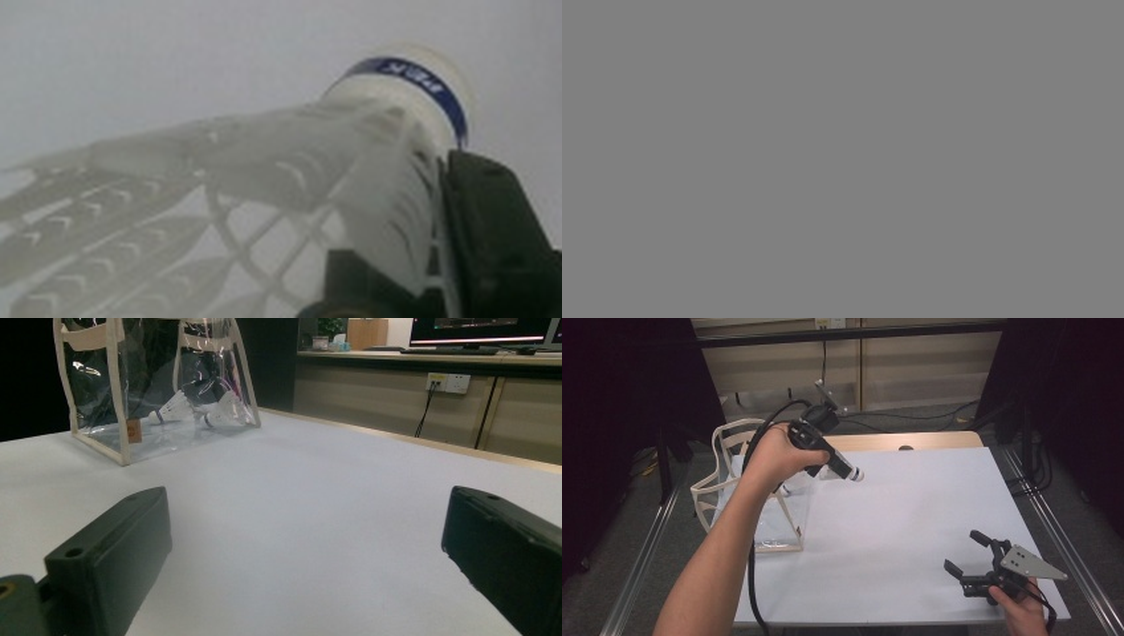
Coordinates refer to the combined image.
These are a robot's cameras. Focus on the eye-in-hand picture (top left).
Where along the depth axis is pixel (521,24), counting from the camera? Answer in cm. Number only.
39.2
Pixel (118,131) is less than 20 cm from camera, true? Write 1 for yes and 0 for no.
0
Let me know the depth of pixel (488,95). Answer in cm. Number only.
38.1
I'd like the distance from the camera to pixel (293,95). Answer in cm. Number only.
36.5
For this image, determine the depth of pixel (203,86). Answer in cm. Number only.
35.9
From this vantage point, how far off is pixel (504,24)? Answer in cm. Number only.
39.1
